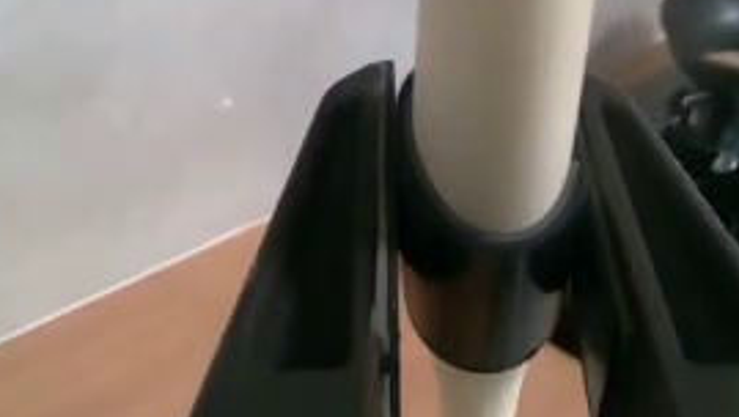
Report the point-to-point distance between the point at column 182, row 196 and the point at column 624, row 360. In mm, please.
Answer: 775 millimeters
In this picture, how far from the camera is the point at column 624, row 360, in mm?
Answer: 81 millimeters
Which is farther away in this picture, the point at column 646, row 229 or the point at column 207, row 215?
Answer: the point at column 207, row 215
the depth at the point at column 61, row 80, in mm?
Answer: 686 millimeters
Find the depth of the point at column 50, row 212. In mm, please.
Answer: 735 millimeters
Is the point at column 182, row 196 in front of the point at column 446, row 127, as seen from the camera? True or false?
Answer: false
